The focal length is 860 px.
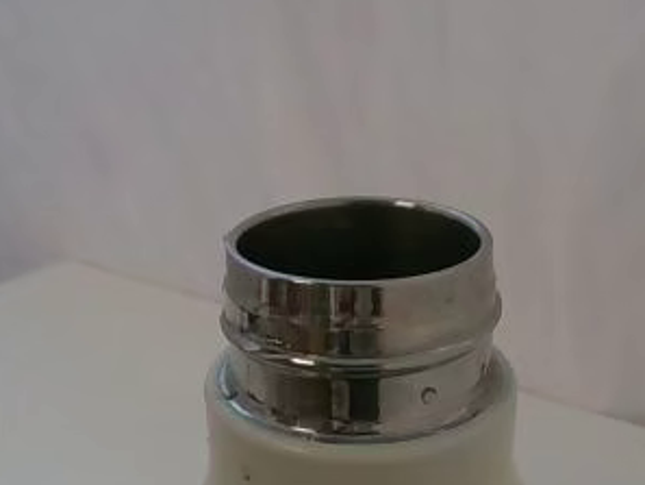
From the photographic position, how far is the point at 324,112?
533mm

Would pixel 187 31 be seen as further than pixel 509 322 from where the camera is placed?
Yes

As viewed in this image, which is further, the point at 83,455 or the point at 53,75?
the point at 53,75

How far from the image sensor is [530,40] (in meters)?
0.444

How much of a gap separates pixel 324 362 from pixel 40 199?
0.666 m

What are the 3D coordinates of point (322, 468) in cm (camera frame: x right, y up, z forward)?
(0.0, -3.1, 11.5)

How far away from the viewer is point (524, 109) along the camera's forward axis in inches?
17.99

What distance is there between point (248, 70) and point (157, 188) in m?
0.134

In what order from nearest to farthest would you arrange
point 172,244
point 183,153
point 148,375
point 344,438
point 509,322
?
1. point 344,438
2. point 509,322
3. point 148,375
4. point 183,153
5. point 172,244

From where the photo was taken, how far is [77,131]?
0.676 metres

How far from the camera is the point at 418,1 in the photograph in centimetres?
47.5

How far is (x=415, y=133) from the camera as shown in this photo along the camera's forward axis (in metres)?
0.500

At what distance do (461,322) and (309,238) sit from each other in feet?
0.126

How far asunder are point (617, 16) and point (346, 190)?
0.628 ft

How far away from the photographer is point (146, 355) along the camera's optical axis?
0.589m

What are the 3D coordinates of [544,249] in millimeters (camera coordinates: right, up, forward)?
(122, -4, 476)

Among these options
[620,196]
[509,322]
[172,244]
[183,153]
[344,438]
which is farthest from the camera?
[172,244]

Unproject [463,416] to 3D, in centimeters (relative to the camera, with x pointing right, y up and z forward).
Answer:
(2.0, -2.5, 11.9)

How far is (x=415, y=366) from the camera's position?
0.372 ft

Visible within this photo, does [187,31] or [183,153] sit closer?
[187,31]

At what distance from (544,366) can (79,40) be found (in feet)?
1.308

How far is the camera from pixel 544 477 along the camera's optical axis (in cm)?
43.8

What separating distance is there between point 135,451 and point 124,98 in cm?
27.2
